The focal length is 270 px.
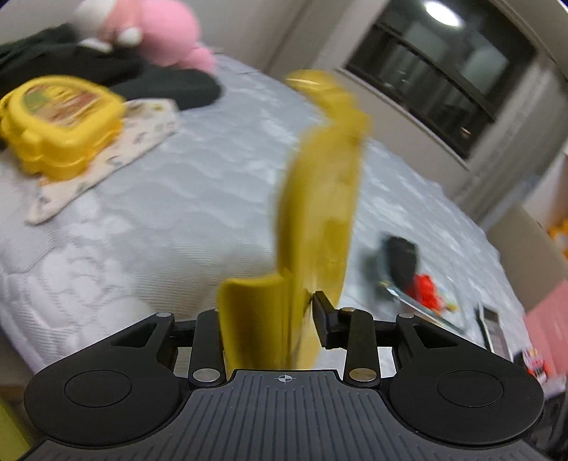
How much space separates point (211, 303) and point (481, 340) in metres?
0.566

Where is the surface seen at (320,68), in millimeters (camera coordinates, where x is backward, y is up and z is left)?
(-1838, 1344, -295)

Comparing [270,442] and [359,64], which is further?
[359,64]

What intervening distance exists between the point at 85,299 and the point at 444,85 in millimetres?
2538

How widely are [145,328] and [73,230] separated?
0.192 metres

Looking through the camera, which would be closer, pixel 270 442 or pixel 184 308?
pixel 270 442

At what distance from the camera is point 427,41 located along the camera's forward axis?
5.013 feet

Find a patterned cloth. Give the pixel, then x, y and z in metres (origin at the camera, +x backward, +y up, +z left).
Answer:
[106,159], at (-0.261, 0.090, 0.216)

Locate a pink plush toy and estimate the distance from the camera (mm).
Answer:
(159,32), 462 mm

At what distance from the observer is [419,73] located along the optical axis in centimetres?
171.5

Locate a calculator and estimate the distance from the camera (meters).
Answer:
(491,329), 0.449 meters

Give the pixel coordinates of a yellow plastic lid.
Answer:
[319,198]

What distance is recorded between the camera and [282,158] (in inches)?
20.47

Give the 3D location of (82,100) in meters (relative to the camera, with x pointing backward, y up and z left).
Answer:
(-0.228, 0.166, 0.252)

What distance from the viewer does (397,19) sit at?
1.492m

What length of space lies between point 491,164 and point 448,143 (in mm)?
444

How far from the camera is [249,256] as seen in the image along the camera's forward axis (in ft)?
0.963

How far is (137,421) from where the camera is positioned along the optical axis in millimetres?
41

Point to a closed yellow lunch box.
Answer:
(60, 124)

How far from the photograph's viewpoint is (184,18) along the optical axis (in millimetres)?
509

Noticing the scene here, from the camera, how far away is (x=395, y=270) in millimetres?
335

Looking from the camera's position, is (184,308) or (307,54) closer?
(184,308)
